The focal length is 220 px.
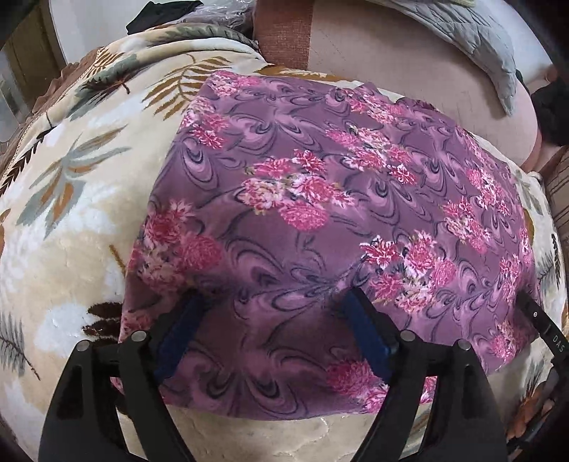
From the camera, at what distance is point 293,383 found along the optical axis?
3.52 inches

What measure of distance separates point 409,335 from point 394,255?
0.058m

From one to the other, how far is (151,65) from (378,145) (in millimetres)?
316

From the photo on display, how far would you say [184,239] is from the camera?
10.9 centimetres

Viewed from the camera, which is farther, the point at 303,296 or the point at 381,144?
the point at 381,144

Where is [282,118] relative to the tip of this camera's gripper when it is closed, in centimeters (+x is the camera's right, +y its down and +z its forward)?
(0.6, -12.6, 2.6)

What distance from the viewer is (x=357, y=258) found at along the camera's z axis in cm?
11.3

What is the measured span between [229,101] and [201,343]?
0.588ft

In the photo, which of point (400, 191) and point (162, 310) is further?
point (400, 191)

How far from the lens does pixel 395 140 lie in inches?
6.54

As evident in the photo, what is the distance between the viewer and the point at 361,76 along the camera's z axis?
259 millimetres

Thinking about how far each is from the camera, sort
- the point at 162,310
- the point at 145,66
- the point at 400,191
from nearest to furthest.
the point at 162,310 → the point at 400,191 → the point at 145,66

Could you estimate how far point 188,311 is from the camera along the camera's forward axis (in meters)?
0.087

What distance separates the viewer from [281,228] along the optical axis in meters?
0.115

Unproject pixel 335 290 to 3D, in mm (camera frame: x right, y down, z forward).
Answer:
(31, 30, 109)

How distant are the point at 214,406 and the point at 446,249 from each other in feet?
0.579

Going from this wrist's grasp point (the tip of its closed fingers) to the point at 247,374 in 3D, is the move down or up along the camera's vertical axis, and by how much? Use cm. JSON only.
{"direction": "down", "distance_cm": 3.4}

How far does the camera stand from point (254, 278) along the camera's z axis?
10.7 centimetres

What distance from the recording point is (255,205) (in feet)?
0.387

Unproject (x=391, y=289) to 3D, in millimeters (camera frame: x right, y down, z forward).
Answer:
(67, 32, 111)

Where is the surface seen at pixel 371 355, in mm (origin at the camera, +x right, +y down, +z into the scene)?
(39, 50, 73)

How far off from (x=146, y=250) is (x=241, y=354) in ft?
0.241

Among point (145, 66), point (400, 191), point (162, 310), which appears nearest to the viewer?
point (162, 310)

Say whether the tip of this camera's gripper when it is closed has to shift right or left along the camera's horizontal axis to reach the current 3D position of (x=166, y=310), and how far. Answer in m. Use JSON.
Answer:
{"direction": "left", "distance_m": 0.055}

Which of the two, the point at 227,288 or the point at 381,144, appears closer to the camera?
the point at 227,288

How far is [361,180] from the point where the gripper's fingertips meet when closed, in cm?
9.3
